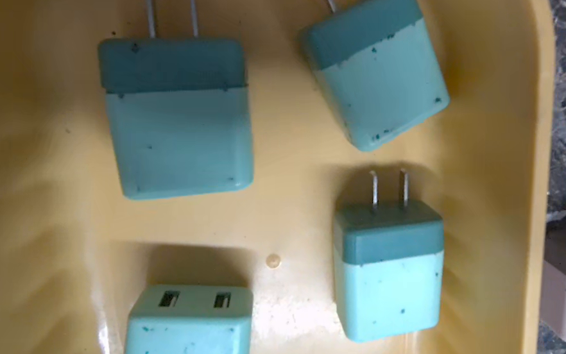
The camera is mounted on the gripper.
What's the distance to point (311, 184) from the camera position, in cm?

approx. 18.0 cm

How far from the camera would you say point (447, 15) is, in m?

approx. 0.152 m

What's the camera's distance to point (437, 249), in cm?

approx. 16.1 cm

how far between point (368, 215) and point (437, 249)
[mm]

approx. 30 mm

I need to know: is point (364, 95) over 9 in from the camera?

nope

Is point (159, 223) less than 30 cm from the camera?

yep

